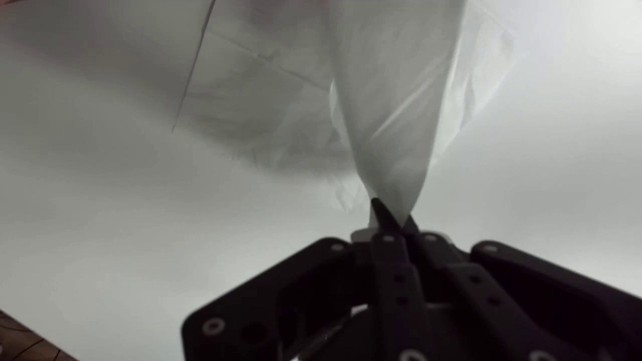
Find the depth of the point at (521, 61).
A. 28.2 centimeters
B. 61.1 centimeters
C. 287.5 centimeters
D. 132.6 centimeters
A
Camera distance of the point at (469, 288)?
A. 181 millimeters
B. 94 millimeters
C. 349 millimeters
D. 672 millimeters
B
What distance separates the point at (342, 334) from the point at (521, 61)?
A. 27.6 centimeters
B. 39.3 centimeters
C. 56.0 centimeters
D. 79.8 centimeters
A
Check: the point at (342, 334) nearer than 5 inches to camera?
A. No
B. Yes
B
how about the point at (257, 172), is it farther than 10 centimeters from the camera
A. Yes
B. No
A
